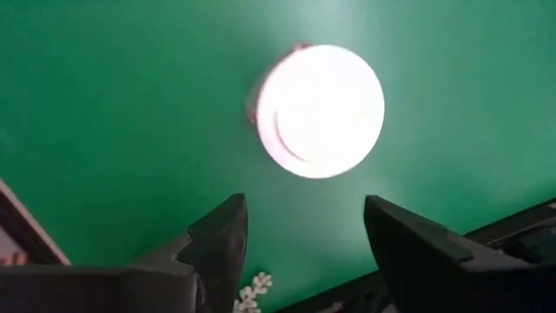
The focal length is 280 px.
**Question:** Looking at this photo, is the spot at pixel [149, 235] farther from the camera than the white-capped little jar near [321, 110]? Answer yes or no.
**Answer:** Yes.

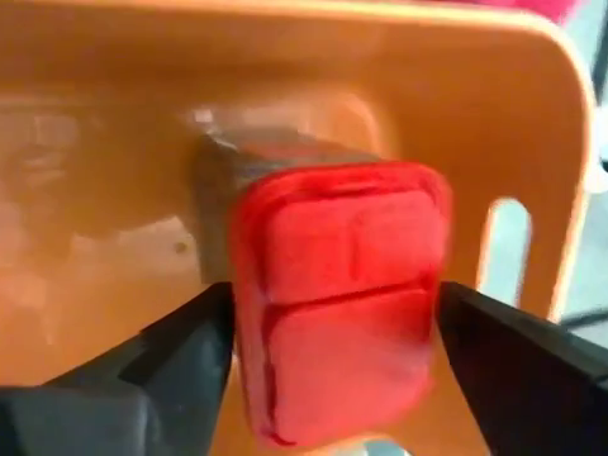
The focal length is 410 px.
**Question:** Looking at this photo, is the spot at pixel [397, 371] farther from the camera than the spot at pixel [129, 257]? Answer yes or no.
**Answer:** No.

